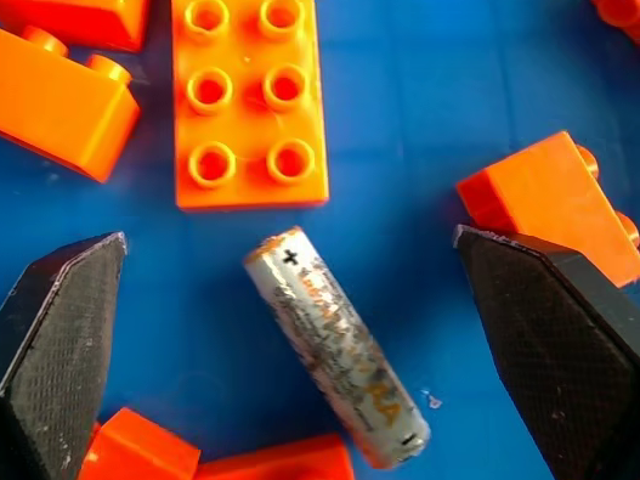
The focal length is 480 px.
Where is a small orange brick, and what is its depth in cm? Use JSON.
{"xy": [275, 474], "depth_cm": 9.2}
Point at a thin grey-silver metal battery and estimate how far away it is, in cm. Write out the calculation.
Position in the image: (335, 346)
Edges: (266, 240), (408, 459)
Span in pixels = sqrt((408 - 266)**2 + (459 - 240)**2) = 261 px
Physical span ~ 4.8 cm
Depth = focal length * physical span / span in pixels = 480 * 4.8 / 261 = 8.8 cm
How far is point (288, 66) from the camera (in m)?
0.090
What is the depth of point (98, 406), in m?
0.080
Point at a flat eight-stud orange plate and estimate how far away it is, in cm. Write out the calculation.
Position in the image: (247, 61)
Edges: (173, 71), (318, 64)
Span in pixels = sqrt((318 - 173)**2 + (71 - 64)**2) = 145 px
Physical span ~ 2.8 cm
Depth = focal length * physical span / span in pixels = 480 * 2.8 / 145 = 9.3 cm
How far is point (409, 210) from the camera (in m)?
0.108
